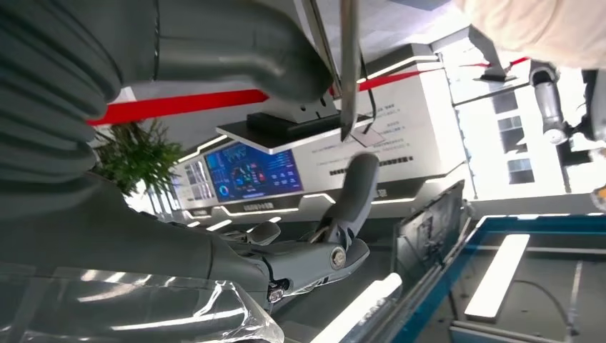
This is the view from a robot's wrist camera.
The camera depth at the spot at (327,115) is 0.98 meters.
